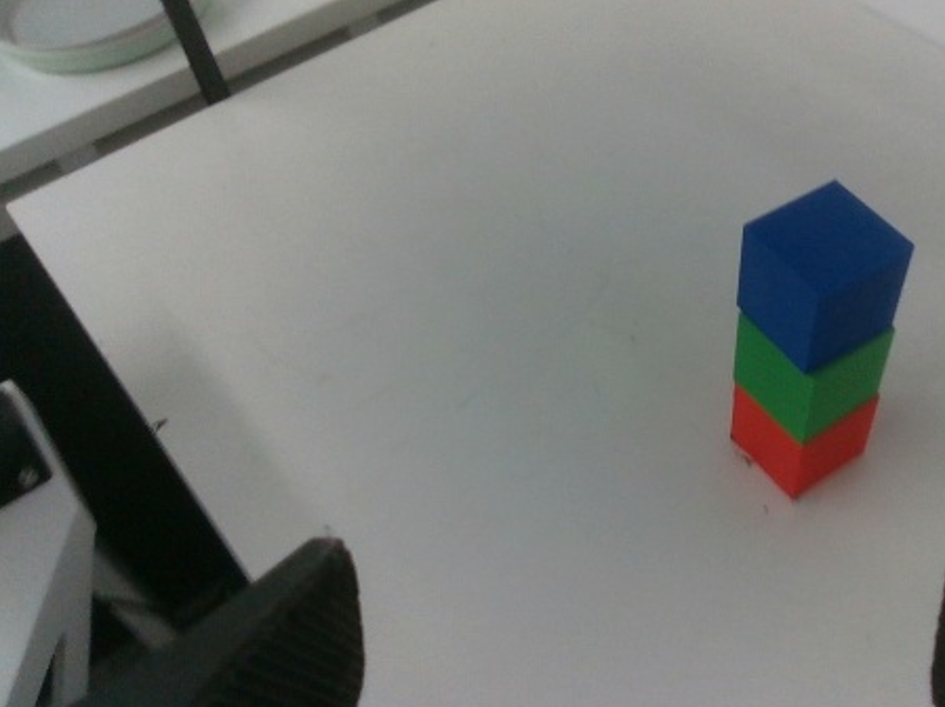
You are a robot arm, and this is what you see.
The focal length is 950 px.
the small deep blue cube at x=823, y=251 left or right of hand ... right
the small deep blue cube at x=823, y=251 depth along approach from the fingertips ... 27.1 cm
